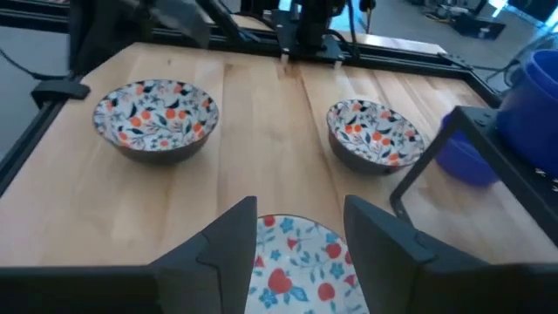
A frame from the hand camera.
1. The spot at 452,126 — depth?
Close to 25.3 centimeters.
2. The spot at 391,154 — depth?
Close to 36.9 centimeters.
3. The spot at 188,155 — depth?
Close to 29.5 centimeters.
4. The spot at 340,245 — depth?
Close to 22.5 centimeters.
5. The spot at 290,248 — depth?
Close to 24.3 centimeters.
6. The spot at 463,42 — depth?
Close to 321.3 centimeters.
